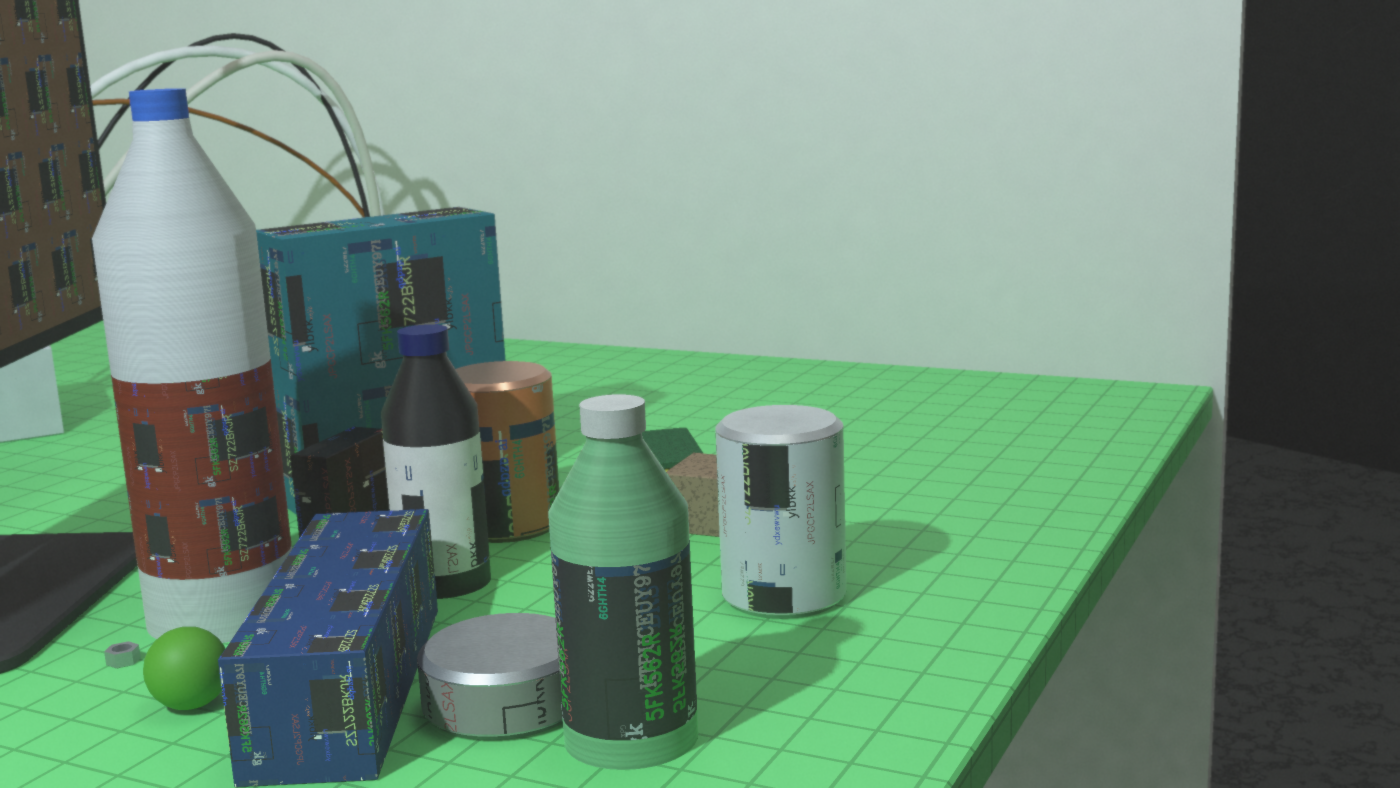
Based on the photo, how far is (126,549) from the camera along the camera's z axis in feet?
3.33

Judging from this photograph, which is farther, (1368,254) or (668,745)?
(1368,254)

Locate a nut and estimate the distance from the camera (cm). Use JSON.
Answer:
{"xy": [122, 654], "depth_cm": 85.1}

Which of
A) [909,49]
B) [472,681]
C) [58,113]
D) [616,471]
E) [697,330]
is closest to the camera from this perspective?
[616,471]

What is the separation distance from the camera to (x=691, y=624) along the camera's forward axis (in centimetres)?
72.4

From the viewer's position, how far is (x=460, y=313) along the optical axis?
110.9 cm

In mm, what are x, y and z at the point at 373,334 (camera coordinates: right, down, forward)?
(-229, -42, 1074)

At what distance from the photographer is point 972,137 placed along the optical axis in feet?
4.57

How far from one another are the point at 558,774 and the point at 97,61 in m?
1.44

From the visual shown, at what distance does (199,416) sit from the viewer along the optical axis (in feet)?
2.79

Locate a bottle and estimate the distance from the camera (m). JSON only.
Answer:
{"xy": [190, 377], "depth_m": 0.843}

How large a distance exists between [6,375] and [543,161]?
1.854ft

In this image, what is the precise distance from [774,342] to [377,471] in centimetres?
59.5

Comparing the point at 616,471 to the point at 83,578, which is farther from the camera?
the point at 83,578

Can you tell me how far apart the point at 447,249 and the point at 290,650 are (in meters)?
0.45

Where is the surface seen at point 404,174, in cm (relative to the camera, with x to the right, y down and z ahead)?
(-32.5, -24.2, 168.5)

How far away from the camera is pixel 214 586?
2.863 feet

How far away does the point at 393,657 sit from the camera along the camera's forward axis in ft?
2.51

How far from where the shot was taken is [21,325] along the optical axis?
102.6cm
